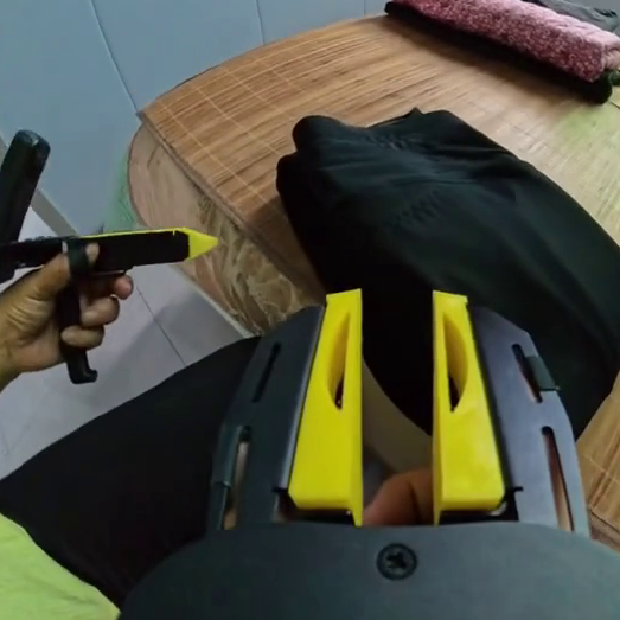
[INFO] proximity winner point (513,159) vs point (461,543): point (461,543)
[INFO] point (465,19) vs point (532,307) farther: point (465,19)
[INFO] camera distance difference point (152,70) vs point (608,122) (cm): 66.8
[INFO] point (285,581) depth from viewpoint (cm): 4.5
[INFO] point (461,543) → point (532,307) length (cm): 25.9
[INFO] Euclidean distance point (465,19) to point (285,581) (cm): 104.1
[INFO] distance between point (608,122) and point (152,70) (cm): 159.9
